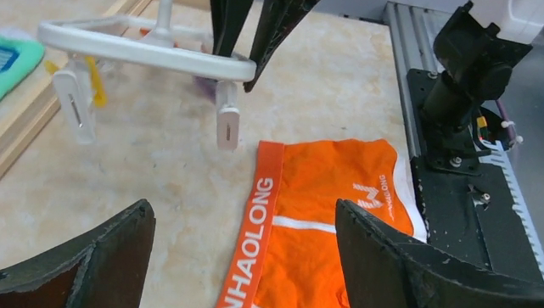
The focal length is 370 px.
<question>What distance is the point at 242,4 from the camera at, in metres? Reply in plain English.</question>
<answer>The range from the camera to the point at 242,4 is 0.227 m.</answer>
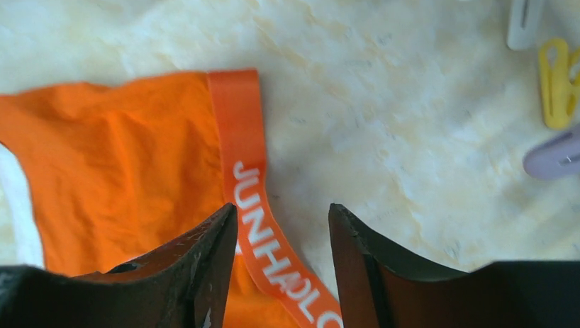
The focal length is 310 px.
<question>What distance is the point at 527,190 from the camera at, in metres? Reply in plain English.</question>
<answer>The range from the camera to the point at 527,190 is 0.212 m.</answer>
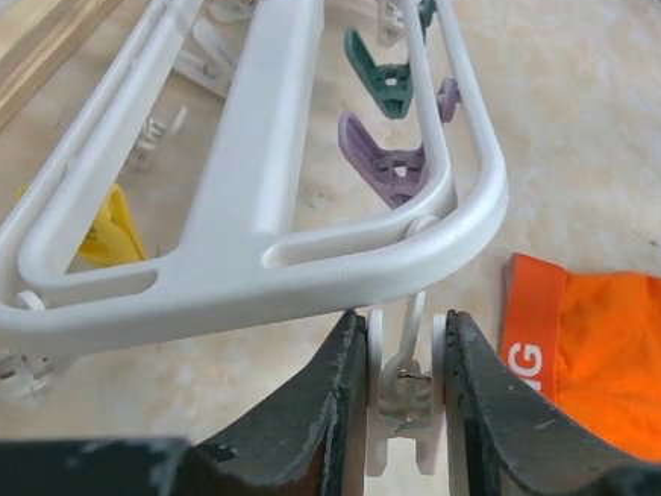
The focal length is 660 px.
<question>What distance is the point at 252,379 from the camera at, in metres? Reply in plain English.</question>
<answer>The range from the camera to the point at 252,379 is 0.292 m.</answer>
